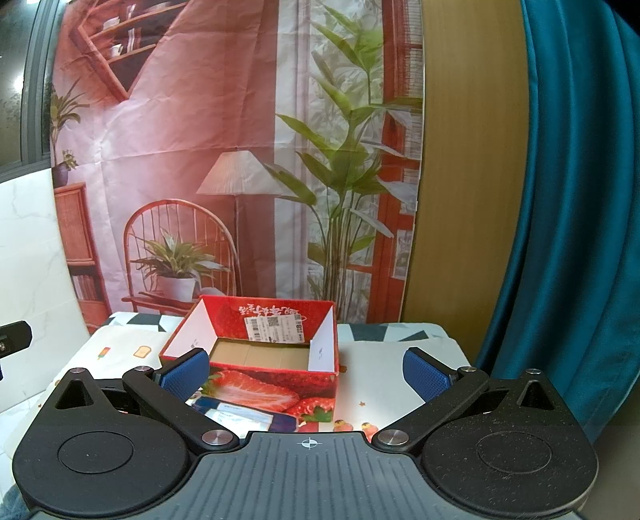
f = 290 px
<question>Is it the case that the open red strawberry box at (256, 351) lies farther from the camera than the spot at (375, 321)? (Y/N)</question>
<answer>N</answer>
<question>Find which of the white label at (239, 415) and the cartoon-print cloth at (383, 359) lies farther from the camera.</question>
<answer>the cartoon-print cloth</answer>
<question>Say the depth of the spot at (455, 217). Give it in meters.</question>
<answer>approximately 0.711 meters</answer>
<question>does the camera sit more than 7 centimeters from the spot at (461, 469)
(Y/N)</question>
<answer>N</answer>
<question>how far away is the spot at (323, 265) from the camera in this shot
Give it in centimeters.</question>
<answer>approximately 86.2 centimeters</answer>
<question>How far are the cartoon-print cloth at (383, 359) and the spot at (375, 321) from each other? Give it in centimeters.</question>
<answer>approximately 26.2 centimeters</answer>
